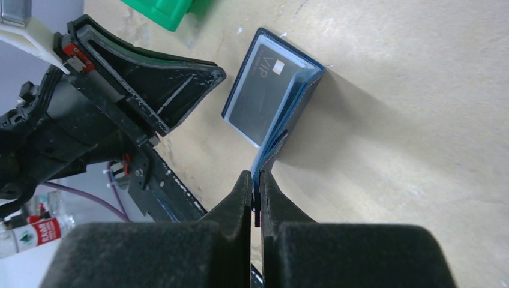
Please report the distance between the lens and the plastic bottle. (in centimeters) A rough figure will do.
64 cm.
